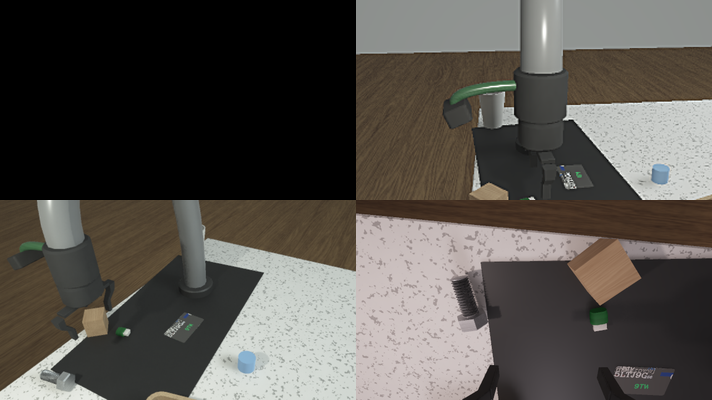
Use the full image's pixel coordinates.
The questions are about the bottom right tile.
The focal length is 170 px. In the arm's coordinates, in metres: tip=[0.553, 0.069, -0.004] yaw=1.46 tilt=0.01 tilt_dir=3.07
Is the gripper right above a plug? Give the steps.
Plug: pixel (598, 318)
Going straight down, the gripper lands at: (543, 319)
Offset right in the image ≈ 0.065 m
Offset up in the image ≈ 0.010 m
Image right, in the arm's axes = (cos(yaw), sin(yaw)) = (cos(1.46), sin(1.46)) = (0.111, 0.994)
Image up, in the arm's axes = (-sin(yaw), cos(yaw)) = (-0.994, 0.111)
Move = offset right * image right + offset up * image up = 0.065 * (0.111, 0.994) + 0.010 * (-0.994, 0.111) = (-0.003, 0.066) m
New position = tip + move = (0.553, 0.069) + (-0.003, 0.066) = (0.550, 0.135) m
Length of the move = sqrt((-0.003)^2 + 0.066^2) = 0.066 m
Lined up (within 0.02 m)? 0.066 >= 0.02, so no
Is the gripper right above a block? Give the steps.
Block: pixel (604, 269)
Going straight down, the gripper lands at: (543, 319)
Offset right in the image ≈ 0.051 m
Offset up in the image ≈ 0.075 m
Image right, in the arm's axes = (cos(yaw), sin(yaw)) = (cos(1.46), sin(1.46)) = (0.111, 0.994)
Image up, in the arm's axes = (-sin(yaw), cos(yaw)) = (-0.994, 0.111)
Move = offset right * image right + offset up * image up = 0.051 * (0.111, 0.994) + 0.075 * (-0.994, 0.111) = (-0.069, 0.059) m
New position = tip + move = (0.553, 0.069) + (-0.069, 0.059) = (0.484, 0.128) m
Length of the move = sqrt((-0.069)^2 + 0.059^2) = 0.091 m
Lined up (within 0.02 m)? 0.091 >= 0.02, so no
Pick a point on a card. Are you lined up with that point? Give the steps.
Card: pixel (643, 379)
Going straight down, the gripper lands at: (543, 319)
Offset right in the image ≈ 0.153 m
Offset up in the image ≈ -0.099 m
Image right, in the arm's axes = (cos(yaw), sin(yaw)) = (cos(1.46), sin(1.46)) = (0.111, 0.994)
Image up, in the arm's axes = (-sin(yaw), cos(yaw)) = (-0.994, 0.111)
Move = offset right * image right + offset up * image up = 0.153 * (0.111, 0.994) + (-0.099) * (-0.994, 0.111) = (0.115, 0.141) m
New position = tip + move = (0.553, 0.069) + (0.115, 0.141) = (0.668, 0.210) m
Length of the move = sqrt(0.115^2 + 0.141^2) = 0.182 m
Lined up (within 0.02 m)? 0.182 >= 0.02, so no
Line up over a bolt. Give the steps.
Bolt: pixel (468, 305)
Going straight down, the gripper lands at: (543, 319)
Offset right in the image ≈ -0.089 m
Offset up in the image ≈ 0.028 m
Image right, in the arm's axes = (cos(yaw), sin(yaw)) = (cos(1.46), sin(1.46)) = (0.111, 0.994)
Image up, in the arm's axes = (-sin(yaw), cos(yaw)) = (-0.994, 0.111)
Move = offset right * image right + offset up * image up = -0.089 * (0.111, 0.994) + 0.028 * (-0.994, 0.111) = (-0.038, -0.085) m
New position = tip + move = (0.553, 0.069) + (-0.038, -0.085) = (0.515, -0.016) m
Length of the move = sqrt((-0.038)^2 + (-0.085)^2) = 0.093 m
Lined up already (within 0.02 m)? 0.093 >= 0.02, so no
